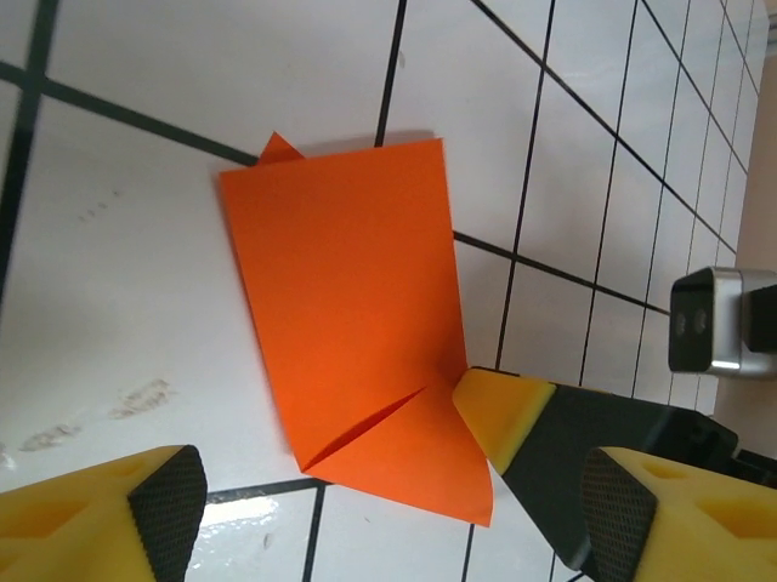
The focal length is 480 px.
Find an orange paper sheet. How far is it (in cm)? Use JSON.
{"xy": [344, 235], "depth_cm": 16.5}
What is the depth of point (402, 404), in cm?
19.1
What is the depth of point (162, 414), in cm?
12.9
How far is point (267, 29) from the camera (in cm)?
14.0
